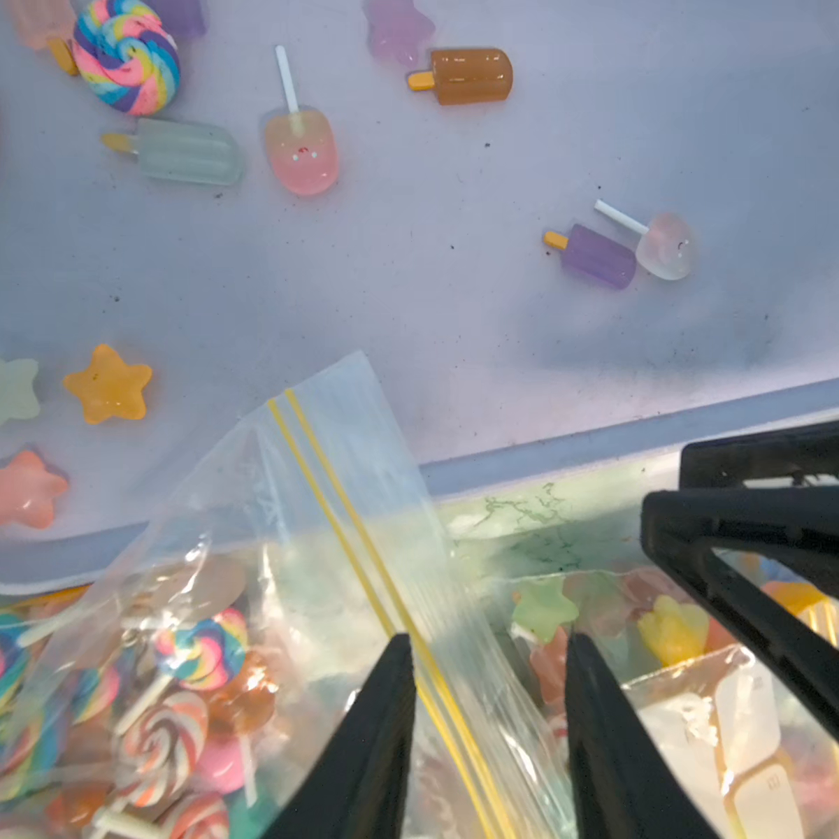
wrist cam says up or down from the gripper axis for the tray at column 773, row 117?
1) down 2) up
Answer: 2) up
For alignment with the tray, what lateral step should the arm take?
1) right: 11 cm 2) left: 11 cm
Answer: 1) right: 11 cm
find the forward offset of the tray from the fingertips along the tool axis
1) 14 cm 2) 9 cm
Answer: 1) 14 cm
